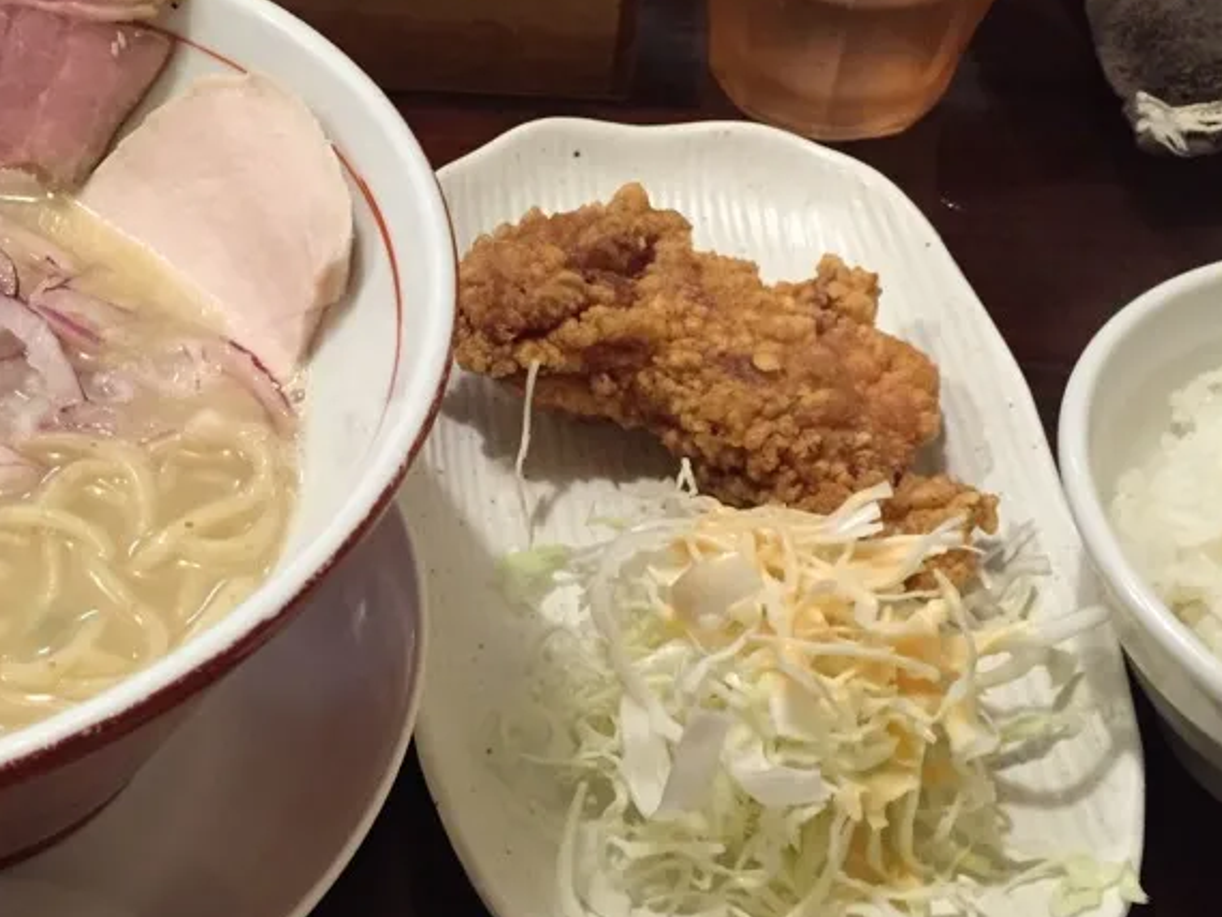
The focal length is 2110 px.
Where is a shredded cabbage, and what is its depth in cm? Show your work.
Position in the image: (784, 737)
Opposite edges: (531, 677), (1132, 875)
Span in the image = sqrt((1132 - 531)**2 + (875 - 677)**2) = 633 px
Actual span ~ 11.3 cm
Depth = focal length * actual span / span in the image = 2110 * 11.3 / 633 = 37.7 cm
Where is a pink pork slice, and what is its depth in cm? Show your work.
Position in the image: (237, 209)
Opposite edges: (166, 104), (316, 327)
Span in the image = sqrt((316 - 166)**2 + (327 - 104)**2) = 269 px
Actual span ~ 4.7 cm
Depth = focal length * actual span / span in the image = 2110 * 4.7 / 269 = 36.9 cm
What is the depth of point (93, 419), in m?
0.375
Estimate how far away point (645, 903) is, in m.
0.363
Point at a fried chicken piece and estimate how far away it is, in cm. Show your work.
Position in the image: (707, 357)
Opposite edges: (467, 258), (991, 499)
Span in the image = sqrt((991 - 467)**2 + (499 - 258)**2) = 577 px
Actual span ~ 11.6 cm
Depth = focal length * actual span / span in the image = 2110 * 11.6 / 577 = 42.4 cm
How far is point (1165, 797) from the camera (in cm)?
38.3
